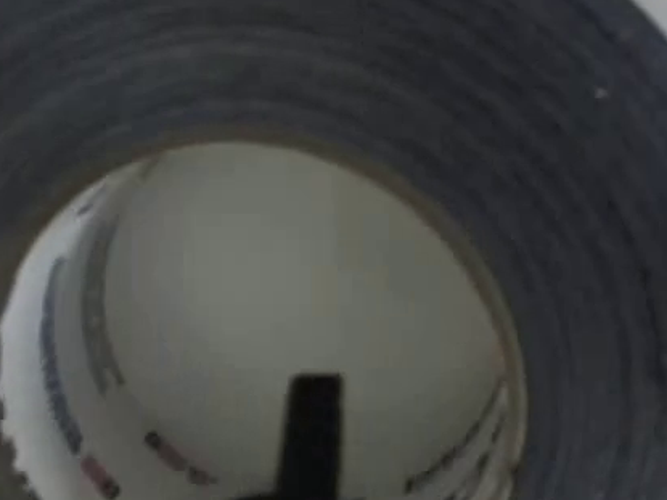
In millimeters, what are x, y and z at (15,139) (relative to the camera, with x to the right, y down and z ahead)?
(-44, -15, 165)

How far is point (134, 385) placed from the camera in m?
0.233

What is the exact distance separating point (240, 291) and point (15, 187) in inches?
2.70

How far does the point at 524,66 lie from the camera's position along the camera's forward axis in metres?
0.157

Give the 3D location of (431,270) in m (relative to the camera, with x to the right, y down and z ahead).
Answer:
(0.019, 0.004, 0.222)

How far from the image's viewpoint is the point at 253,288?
0.745 feet

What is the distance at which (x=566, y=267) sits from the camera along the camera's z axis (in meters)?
0.162

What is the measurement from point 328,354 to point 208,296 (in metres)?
0.026

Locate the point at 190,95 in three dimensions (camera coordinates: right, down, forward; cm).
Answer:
(-1.9, -2.1, 16.1)

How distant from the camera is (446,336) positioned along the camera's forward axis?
0.224 meters

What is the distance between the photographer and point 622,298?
0.530ft

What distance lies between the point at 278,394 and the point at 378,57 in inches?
3.61

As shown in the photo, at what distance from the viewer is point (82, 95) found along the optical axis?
0.163 metres

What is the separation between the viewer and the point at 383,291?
22.4 centimetres

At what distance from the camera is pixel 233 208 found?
22.4 cm
